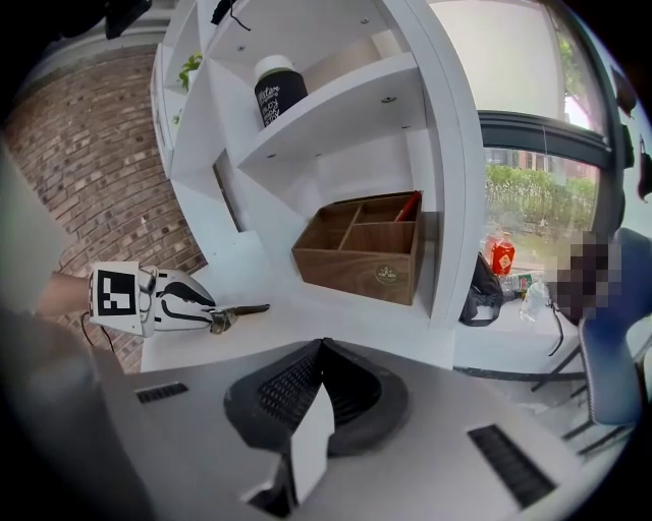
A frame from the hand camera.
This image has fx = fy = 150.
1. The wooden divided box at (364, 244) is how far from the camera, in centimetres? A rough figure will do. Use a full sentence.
Looking through the camera, the wooden divided box at (364, 244) is about 23 cm away.
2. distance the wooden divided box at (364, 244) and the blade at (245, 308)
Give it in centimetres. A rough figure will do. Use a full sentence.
The estimated distance from the blade at (245, 308) to the wooden divided box at (364, 244) is 24 cm.
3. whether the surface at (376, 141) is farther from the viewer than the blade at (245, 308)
Yes
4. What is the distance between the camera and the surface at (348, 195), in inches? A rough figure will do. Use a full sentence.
In camera coordinates, the surface at (348, 195) has a depth of 18 in.
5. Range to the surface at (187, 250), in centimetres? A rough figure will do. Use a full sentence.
From the lens, the surface at (187, 250) is about 72 cm away.
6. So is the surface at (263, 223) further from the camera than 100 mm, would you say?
Yes
